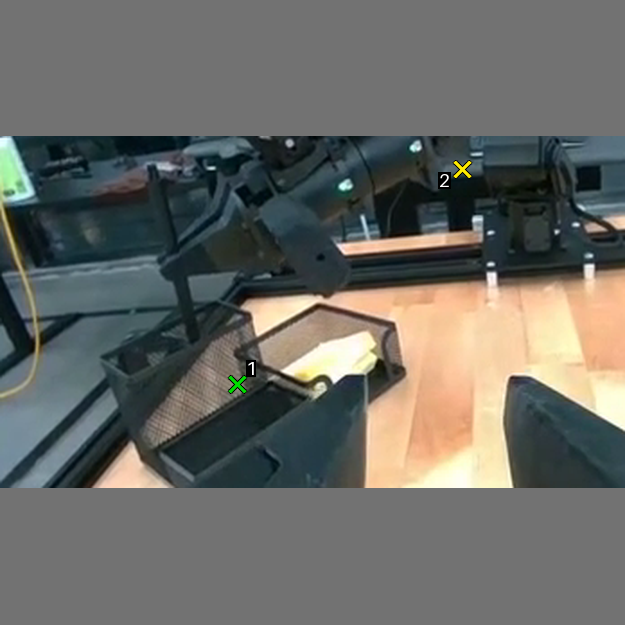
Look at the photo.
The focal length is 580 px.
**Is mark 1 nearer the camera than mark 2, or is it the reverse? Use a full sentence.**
From the camera's viewpoint, the closer of mark 1 and mark 2 is mark 1.

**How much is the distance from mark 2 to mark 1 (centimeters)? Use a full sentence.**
Between mark 2 and mark 1, the distance is 56.6 cm.

